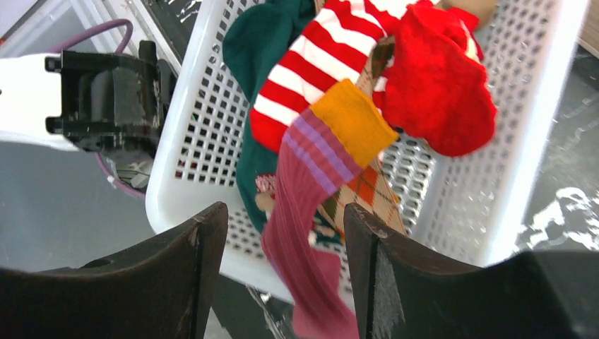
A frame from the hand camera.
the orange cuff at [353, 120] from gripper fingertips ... 13.0 centimeters.
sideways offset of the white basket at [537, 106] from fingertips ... 15.6 centimeters to the right.
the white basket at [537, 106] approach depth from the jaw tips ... 6.8 centimeters.
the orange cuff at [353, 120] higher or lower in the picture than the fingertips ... Higher.
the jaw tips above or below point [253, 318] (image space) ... Above.
